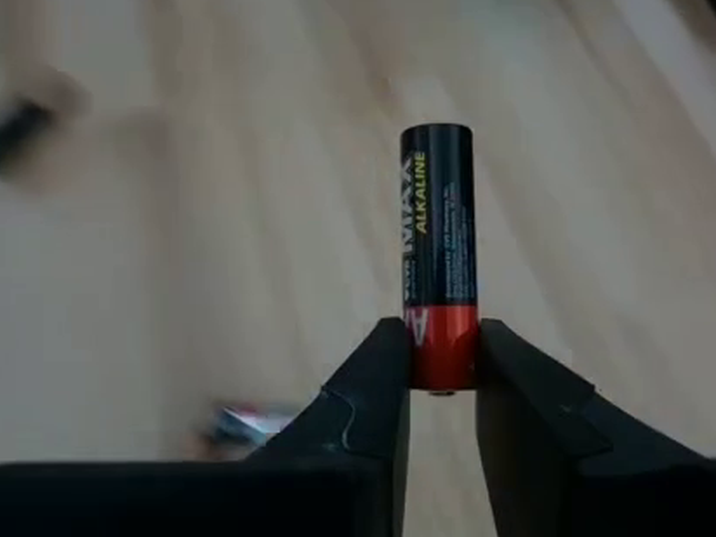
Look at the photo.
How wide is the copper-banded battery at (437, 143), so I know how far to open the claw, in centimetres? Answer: 1.3
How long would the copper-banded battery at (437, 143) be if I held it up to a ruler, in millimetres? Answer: 48
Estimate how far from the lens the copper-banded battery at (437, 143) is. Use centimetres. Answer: 10.4
